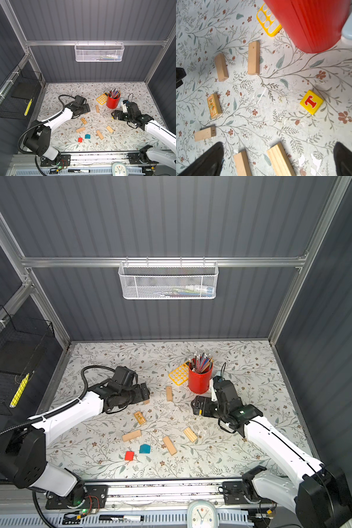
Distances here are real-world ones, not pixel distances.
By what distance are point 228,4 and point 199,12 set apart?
0.565 ft

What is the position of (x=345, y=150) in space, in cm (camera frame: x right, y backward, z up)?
(6.0, -7.5, -4.3)

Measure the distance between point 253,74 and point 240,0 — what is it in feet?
0.777

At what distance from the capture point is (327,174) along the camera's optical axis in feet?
0.558

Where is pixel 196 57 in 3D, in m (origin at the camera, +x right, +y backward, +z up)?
(-0.238, -0.437, 0.103)

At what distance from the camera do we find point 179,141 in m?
0.427

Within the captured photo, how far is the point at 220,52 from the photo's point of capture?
367 millimetres

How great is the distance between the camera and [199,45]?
0.439 m

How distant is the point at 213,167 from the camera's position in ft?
0.274

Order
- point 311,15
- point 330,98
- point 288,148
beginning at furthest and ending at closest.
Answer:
point 288,148
point 330,98
point 311,15

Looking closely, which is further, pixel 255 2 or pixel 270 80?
pixel 255 2

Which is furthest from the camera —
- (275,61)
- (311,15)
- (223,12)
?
(223,12)

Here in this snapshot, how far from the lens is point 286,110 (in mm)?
221

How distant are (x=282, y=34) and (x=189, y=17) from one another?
0.471m

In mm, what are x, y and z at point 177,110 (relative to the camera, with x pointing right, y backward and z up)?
(-318, -465, -79)

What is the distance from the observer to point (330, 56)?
18.4cm

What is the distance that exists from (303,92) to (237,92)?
17.4 cm

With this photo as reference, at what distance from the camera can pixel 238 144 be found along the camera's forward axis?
11.12 inches

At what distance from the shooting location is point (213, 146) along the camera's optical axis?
0.091m

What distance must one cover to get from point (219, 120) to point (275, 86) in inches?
7.52

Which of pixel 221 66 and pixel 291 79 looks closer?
pixel 291 79

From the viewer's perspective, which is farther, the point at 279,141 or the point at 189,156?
the point at 189,156

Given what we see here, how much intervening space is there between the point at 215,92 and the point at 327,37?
32.1 cm
